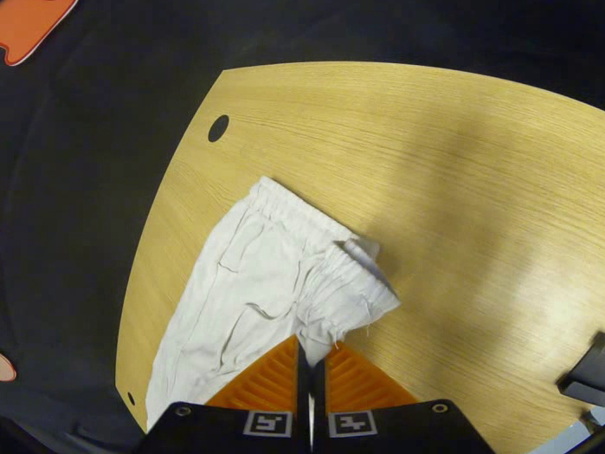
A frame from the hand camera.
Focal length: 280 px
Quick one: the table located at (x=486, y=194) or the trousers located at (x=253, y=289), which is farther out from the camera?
The trousers.
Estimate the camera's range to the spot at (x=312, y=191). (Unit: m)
0.266 m.
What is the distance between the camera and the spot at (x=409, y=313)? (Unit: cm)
18.6 cm.
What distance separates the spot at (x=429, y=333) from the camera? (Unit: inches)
6.8 in.
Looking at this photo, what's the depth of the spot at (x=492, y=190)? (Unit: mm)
165 mm.
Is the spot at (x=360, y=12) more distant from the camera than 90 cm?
No.
